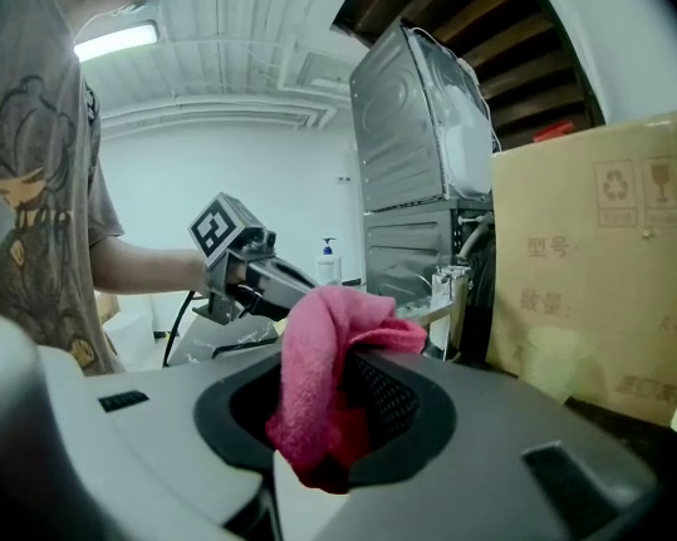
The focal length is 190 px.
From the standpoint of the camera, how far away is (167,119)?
124.2 cm

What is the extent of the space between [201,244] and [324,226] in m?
2.257

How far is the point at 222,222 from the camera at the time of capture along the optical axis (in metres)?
0.182

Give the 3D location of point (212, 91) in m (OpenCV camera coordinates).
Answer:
(-1.434, -2.031, 1.326)

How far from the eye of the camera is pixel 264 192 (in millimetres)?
2017

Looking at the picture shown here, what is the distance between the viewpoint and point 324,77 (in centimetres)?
131.0

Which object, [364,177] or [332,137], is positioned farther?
[332,137]

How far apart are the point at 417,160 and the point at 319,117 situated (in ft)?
6.716

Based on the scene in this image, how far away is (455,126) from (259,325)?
0.877 meters

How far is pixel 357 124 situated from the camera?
32.17 inches

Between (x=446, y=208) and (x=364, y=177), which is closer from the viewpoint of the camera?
(x=446, y=208)

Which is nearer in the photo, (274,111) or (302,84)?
(302,84)

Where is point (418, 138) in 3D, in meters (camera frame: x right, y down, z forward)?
(0.291, -0.453, 0.546)

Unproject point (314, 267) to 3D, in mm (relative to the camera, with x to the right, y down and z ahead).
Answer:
(-304, -29, 2405)

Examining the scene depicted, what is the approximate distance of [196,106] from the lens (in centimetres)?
122.7

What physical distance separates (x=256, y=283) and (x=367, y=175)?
0.837 metres

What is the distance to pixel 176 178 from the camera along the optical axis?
156.7 centimetres

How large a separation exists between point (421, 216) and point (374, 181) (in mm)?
311

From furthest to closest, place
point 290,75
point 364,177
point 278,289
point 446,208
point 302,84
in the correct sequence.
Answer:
point 302,84 → point 290,75 → point 364,177 → point 446,208 → point 278,289

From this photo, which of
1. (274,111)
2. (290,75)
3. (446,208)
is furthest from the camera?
(274,111)

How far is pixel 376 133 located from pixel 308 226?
1.669 metres

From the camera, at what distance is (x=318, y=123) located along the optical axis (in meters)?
2.002

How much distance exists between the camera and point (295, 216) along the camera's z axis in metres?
2.211
